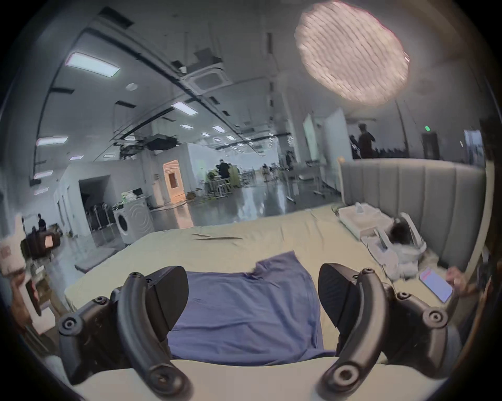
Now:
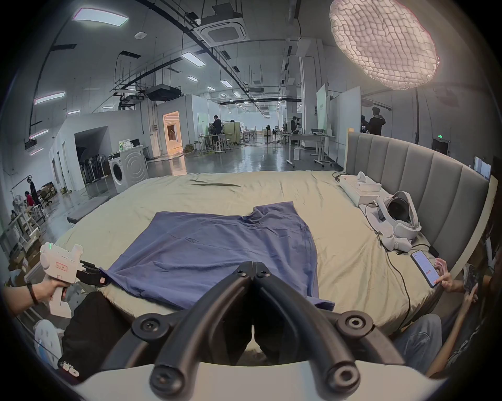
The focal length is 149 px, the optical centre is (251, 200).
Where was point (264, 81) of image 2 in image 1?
[253, 121]
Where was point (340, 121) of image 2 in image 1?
[331, 146]
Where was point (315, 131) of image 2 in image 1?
[309, 163]
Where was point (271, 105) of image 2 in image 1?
[264, 143]
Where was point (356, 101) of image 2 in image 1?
[341, 124]
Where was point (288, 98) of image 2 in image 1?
[279, 133]
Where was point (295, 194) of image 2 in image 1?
[295, 240]
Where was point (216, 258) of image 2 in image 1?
[222, 317]
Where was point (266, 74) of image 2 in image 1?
[254, 113]
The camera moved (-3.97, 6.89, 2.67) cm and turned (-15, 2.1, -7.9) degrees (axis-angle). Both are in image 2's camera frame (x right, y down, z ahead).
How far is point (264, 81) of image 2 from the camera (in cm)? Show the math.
Match in image 1: (253, 121)
Lens distortion: too large to triangulate
Depth: about 562.6 cm
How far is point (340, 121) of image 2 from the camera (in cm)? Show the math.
Match in image 1: (331, 146)
Lens distortion: too large to triangulate
Depth: about 277.7 cm
